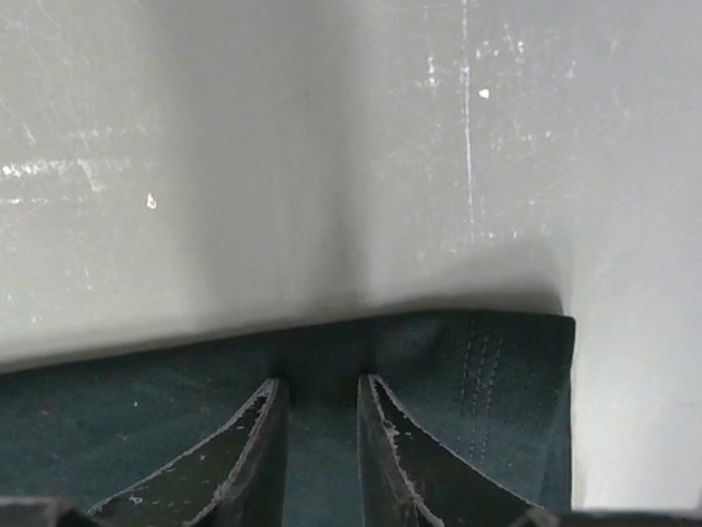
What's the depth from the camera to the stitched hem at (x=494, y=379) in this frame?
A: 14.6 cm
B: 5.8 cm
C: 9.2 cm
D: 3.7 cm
A: 14.6 cm
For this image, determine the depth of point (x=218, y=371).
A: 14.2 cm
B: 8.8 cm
A: 14.2 cm
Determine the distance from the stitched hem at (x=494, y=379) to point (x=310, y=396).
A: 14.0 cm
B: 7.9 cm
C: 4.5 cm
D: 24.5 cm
C: 4.5 cm
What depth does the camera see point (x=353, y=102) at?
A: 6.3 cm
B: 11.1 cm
B: 11.1 cm
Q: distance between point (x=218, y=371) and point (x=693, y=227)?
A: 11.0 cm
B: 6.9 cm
A: 11.0 cm
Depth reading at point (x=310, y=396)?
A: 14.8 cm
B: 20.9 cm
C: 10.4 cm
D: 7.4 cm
A: 14.8 cm
